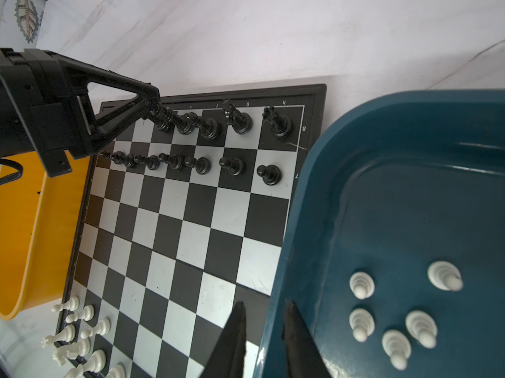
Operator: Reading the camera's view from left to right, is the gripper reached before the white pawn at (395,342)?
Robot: yes
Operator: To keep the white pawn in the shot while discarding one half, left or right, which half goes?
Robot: left
